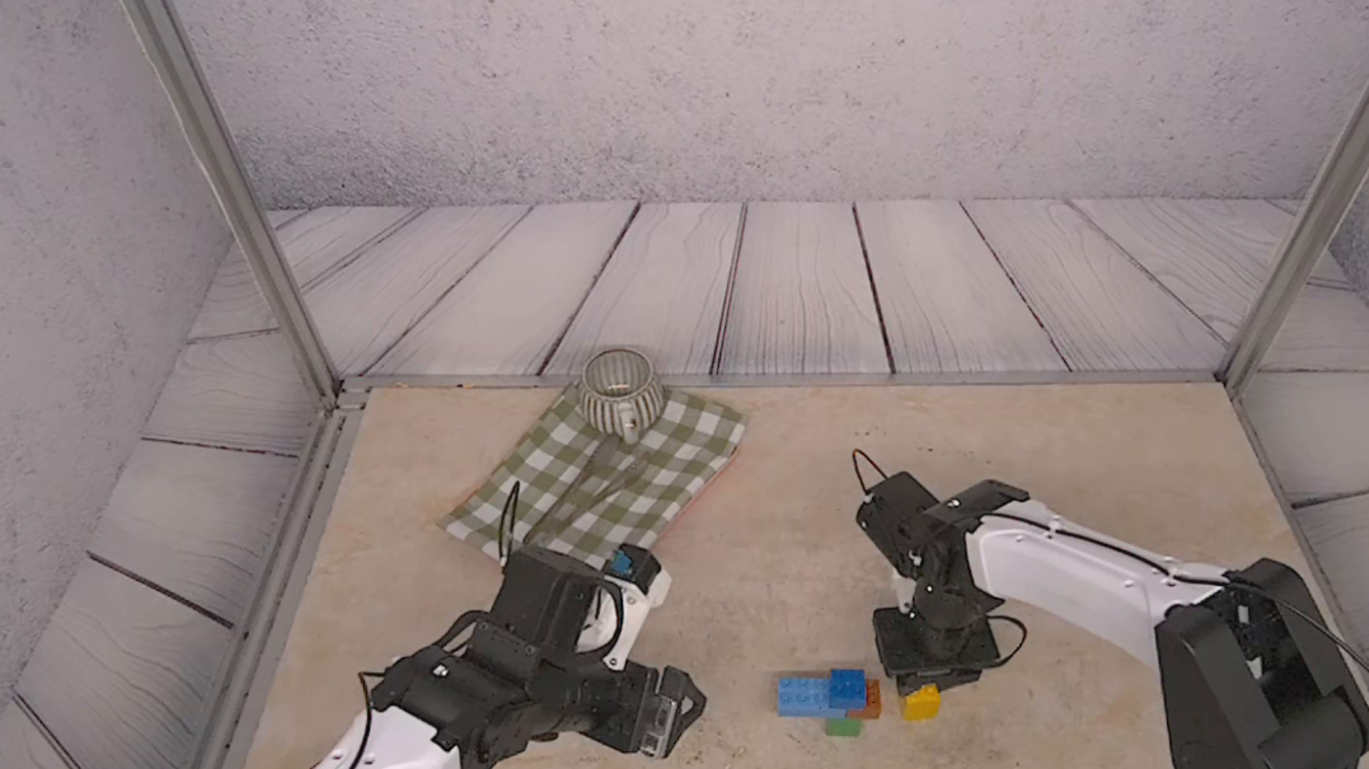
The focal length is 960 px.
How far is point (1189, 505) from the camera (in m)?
1.112
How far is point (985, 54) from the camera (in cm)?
95.2
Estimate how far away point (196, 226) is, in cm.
99.6
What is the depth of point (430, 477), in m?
1.140
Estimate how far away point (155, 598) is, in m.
0.911
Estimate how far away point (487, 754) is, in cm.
56.8
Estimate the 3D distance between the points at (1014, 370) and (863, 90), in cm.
45.5
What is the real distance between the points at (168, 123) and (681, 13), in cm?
52.1
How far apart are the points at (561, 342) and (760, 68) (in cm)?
44.1
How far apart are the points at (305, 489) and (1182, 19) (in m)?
1.090
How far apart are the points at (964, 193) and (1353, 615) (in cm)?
62.9
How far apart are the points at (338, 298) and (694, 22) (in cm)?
55.5
